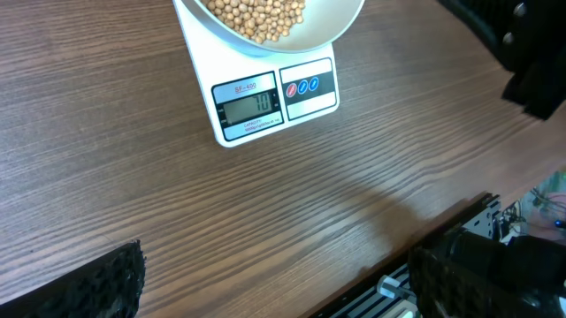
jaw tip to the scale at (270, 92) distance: 22 cm
